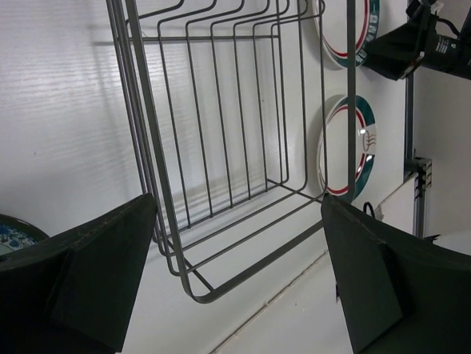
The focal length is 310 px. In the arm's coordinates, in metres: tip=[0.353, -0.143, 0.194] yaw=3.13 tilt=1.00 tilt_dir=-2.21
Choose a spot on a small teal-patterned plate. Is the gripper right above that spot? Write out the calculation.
Small teal-patterned plate: pixel (13, 234)
Where the gripper would land: (104, 164)
Gap right in the image ≈ -0.071 m
Gap up in the image ≈ -0.047 m
Image right, in the arm's axes = (cos(yaw), sin(yaw)) = (cos(3.13), sin(3.13)) = (-1.000, 0.012)
Image up, in the arm's axes = (-sin(yaw), cos(yaw)) = (-0.012, -1.000)
Move = gap right × image right + gap up × image up = -0.071 × (-1.000, 0.012) + (-0.047) × (-0.012, -1.000) = (0.072, 0.046) m
Goal = tip + move = (0.353, -0.143) + (0.072, 0.046) = (0.425, -0.097) m
Distance to move = √(0.072² + 0.046²) = 0.085 m
Lined up (within 0.02 m)? 0.085 ≥ 0.02, so no
